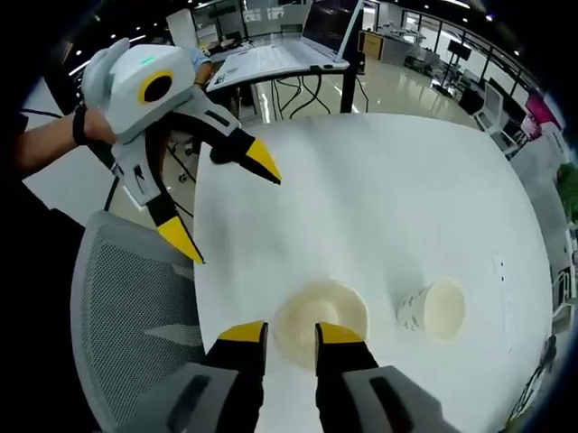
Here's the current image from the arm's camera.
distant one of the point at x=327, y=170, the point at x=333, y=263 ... the point at x=327, y=170
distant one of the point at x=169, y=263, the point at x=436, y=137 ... the point at x=436, y=137
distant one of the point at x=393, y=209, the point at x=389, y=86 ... the point at x=389, y=86
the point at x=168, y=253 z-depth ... 274 mm
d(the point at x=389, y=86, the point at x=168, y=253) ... 3073 mm
